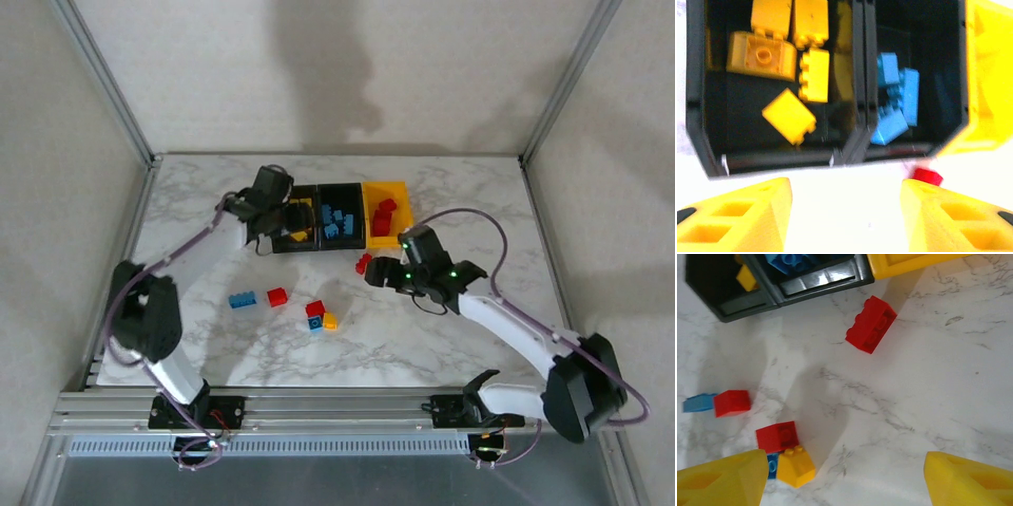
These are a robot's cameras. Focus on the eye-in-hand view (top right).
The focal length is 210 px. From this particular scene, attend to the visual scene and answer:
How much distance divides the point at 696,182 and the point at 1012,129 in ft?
1.235

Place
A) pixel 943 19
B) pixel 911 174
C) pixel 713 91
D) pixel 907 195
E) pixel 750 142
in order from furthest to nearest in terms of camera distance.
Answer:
pixel 911 174
pixel 943 19
pixel 750 142
pixel 713 91
pixel 907 195

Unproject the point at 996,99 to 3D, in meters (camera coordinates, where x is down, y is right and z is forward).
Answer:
(-0.037, 0.217, 0.290)

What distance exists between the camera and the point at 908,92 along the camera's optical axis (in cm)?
23.7

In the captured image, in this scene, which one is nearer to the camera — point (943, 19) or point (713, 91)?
point (713, 91)

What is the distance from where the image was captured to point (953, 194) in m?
0.074

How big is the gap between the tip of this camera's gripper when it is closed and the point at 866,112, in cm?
8.3

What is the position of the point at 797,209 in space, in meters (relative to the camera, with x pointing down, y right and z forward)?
(0.092, -0.050, 0.222)

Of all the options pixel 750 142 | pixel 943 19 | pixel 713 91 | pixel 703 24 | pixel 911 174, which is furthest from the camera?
pixel 911 174

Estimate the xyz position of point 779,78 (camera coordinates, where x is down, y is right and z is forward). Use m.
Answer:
(-0.047, -0.066, 0.207)

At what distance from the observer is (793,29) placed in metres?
0.196

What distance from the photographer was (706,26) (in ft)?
0.419

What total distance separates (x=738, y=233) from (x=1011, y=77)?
347 millimetres

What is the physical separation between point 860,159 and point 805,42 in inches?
5.02

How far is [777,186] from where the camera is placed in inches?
3.19

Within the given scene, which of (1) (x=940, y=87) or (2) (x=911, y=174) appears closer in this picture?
(1) (x=940, y=87)

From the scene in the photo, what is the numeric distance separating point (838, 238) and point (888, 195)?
0.082 metres

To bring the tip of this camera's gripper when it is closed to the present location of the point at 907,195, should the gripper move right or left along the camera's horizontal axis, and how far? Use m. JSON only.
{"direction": "right", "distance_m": 0.025}

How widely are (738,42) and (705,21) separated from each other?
2.22 inches

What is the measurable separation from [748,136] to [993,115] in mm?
324

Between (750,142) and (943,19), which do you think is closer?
(750,142)

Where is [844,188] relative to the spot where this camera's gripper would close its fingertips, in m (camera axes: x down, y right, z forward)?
(0.045, 0.000, 0.147)

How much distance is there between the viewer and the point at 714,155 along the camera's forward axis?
0.478ft

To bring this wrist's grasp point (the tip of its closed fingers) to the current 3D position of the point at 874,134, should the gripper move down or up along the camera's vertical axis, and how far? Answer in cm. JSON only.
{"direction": "up", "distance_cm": 2.1}

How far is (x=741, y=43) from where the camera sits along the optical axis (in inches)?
7.21

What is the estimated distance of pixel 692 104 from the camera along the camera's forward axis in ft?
0.401

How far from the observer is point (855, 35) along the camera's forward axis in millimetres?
164
